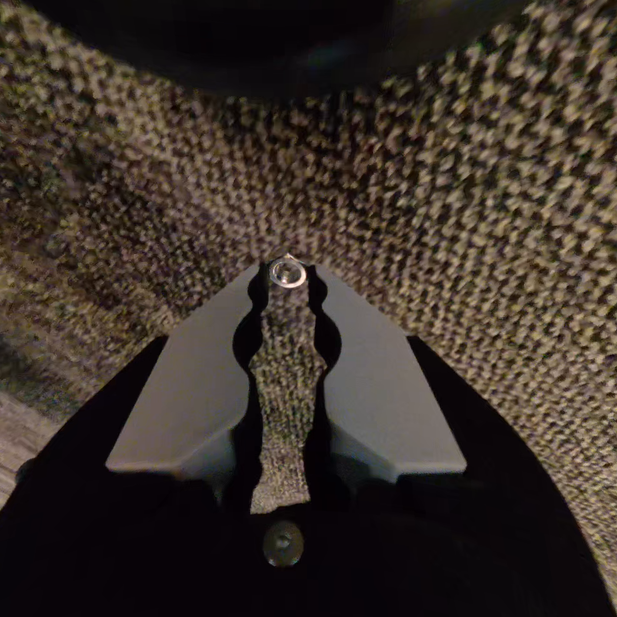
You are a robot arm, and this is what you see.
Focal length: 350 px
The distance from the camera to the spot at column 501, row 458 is 2.7 inches.
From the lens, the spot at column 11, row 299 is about 10.3 inches away.
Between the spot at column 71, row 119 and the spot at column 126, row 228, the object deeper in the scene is the spot at column 126, row 228.
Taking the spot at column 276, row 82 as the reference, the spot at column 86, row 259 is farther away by 4.3 inches.
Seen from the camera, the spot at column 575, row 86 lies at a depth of 4.2 inches.
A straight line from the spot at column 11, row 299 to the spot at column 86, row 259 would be 4.4 inches long.
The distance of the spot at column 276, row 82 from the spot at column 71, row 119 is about 4.2 inches.
